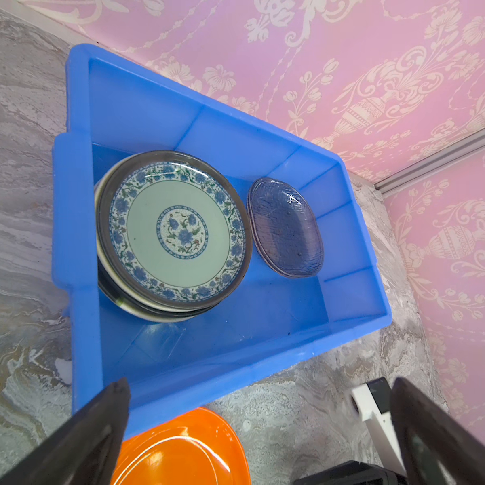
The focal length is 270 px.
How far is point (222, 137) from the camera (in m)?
0.31
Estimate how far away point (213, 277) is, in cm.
27.6
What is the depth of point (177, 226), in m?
0.27
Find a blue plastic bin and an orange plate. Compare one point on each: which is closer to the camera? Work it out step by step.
Blue plastic bin: pixel (282, 320), depth ≈ 36.0 cm
Orange plate: pixel (190, 450), depth ≈ 23.9 cm
Depths: 23.9 < 36.0
Closer: orange plate
